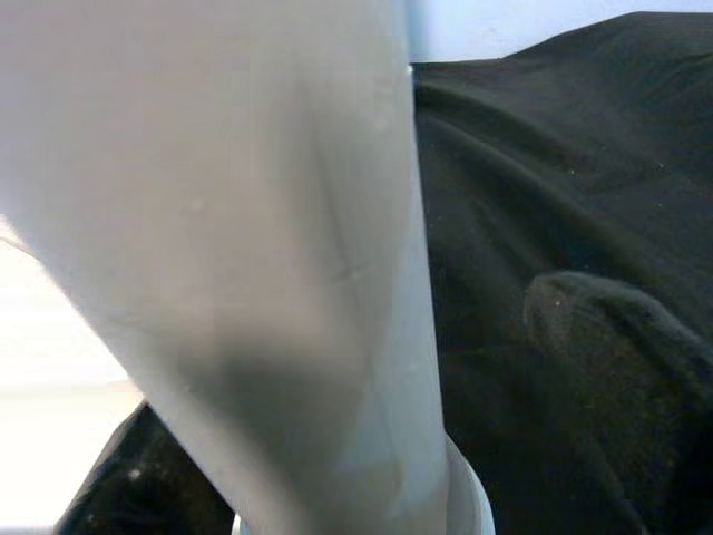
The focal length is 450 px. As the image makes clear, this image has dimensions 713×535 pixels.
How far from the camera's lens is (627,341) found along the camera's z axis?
0.238 ft

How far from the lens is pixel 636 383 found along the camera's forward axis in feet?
0.227

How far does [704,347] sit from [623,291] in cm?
1.6

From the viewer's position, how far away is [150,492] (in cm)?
6.2

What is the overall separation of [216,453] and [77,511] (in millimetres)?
22

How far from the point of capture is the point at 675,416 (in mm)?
61

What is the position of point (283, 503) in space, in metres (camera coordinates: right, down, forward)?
(-0.011, 0.035, 0.065)

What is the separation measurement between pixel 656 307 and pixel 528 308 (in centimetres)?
2.6

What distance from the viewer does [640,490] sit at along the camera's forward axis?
0.220 feet

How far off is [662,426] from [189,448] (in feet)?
0.216

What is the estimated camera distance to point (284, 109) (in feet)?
0.238

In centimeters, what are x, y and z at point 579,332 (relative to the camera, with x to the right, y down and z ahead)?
(3.9, 1.2, 7.8)

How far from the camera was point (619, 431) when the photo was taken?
71 millimetres

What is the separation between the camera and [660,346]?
70 mm

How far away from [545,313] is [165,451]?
73 mm

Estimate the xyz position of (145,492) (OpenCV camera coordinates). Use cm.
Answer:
(-2.9, 3.2, 6.2)

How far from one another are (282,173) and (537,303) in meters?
0.062

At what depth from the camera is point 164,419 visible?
0.067 meters
